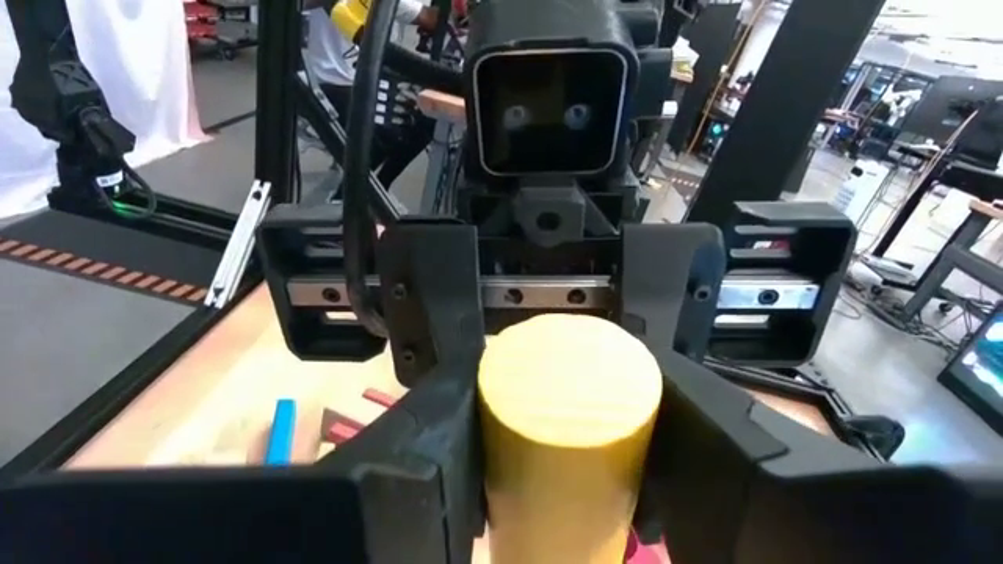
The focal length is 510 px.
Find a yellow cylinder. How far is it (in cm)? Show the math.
Position in the image: (569, 378)
Endpoints: (485, 439), (649, 439)
Apparent span = 649 − 485 = 164 px
Real span ≈ 2.6 cm
Depth = focal length × real span ÷ apparent span = 510 × 2.6 ÷ 164 = 8.1 cm
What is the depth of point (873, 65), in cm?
430.3
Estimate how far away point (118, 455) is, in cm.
37.4
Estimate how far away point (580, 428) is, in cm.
7.5
